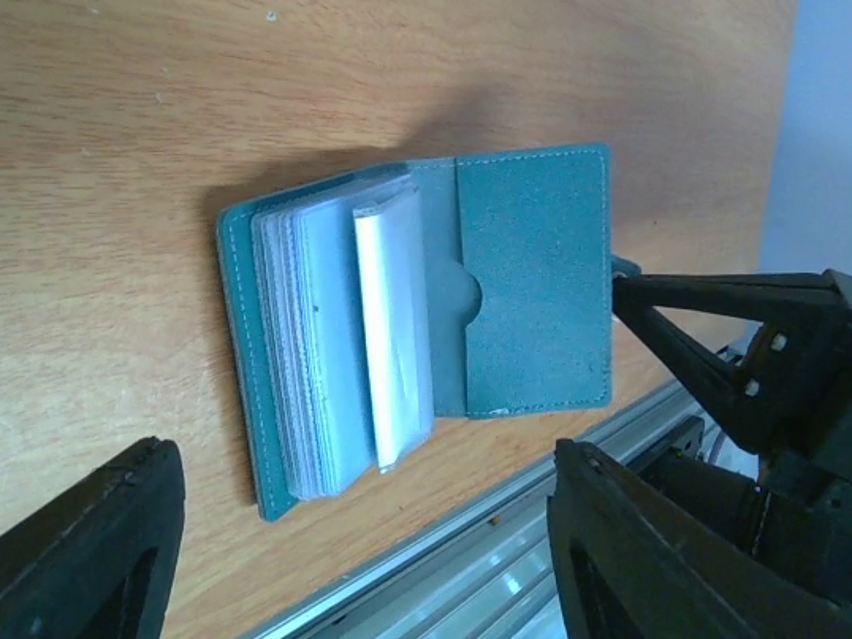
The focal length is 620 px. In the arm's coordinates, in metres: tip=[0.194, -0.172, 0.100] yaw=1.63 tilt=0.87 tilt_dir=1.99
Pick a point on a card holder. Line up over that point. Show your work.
Card holder: pixel (515, 222)
Going straight down, the gripper lands at: (98, 340)
Offset right in the image ≈ 0.115 m
Offset up in the image ≈ 0.025 m
Image right, in the arm's axes = (cos(yaw), sin(yaw)) = (cos(1.63), sin(1.63)) = (-0.059, 0.998)
Image up, in the arm's axes = (-sin(yaw), cos(yaw)) = (-0.998, -0.059)
Move = offset right · image right + offset up · image up = 0.115 · (-0.059, 0.998) + 0.025 · (-0.998, -0.059) = (-0.032, 0.113) m
New position = tip + move = (0.194, -0.172) + (-0.032, 0.113) = (0.162, -0.059) m
Length of the move = √((-0.032)² + 0.113²) = 0.117 m
Lined up already (within 0.02 m)? 0.117 ≥ 0.02, so no
